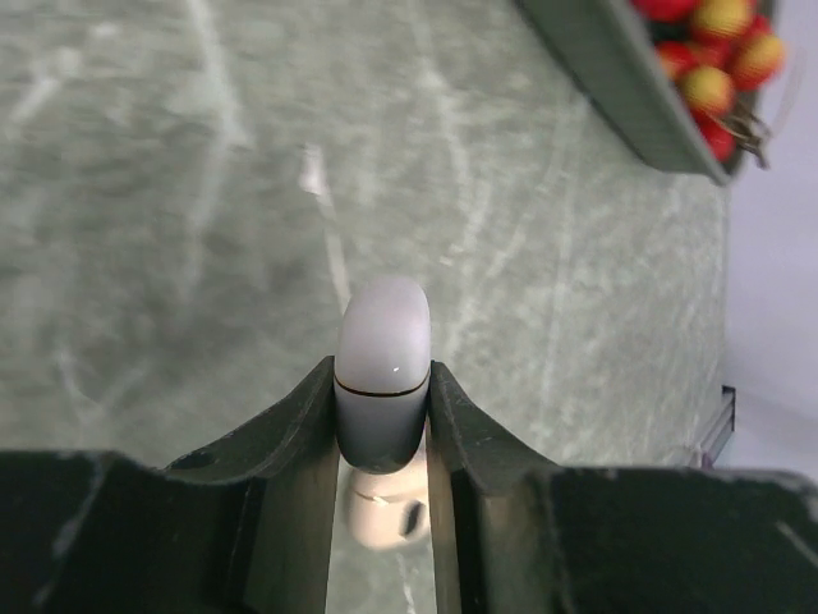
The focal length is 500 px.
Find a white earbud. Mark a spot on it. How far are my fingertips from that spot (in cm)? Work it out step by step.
Where the fingertips would meet: pixel (387, 369), depth ≈ 14.9 cm
White earbud: pixel (385, 344), depth ≈ 11.3 cm
Forward = object depth - fingertip depth = 11.3 - 14.9 = -3.6 cm
Right of the fingertips ≈ 0.1 cm
Down from the fingertips ≈ -1.0 cm
Distance = sqrt(forward^2 + right^2 + down^2) = sqrt((-3.6)^2 + 0.1^2 + (-1.0)^2) = 3.7 cm
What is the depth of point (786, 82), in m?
0.58
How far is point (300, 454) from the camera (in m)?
0.08
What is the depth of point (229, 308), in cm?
19.1
